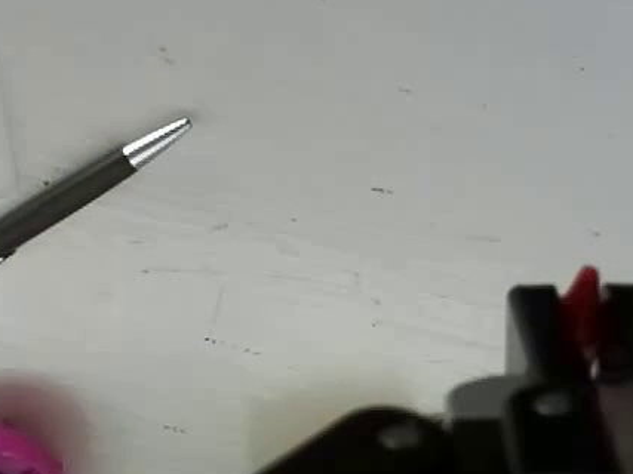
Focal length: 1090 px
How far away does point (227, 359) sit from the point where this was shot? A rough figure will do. 42 centimetres
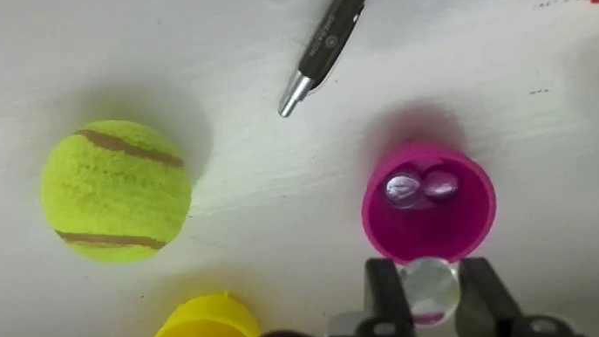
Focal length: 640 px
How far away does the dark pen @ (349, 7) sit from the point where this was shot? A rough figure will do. 27 centimetres
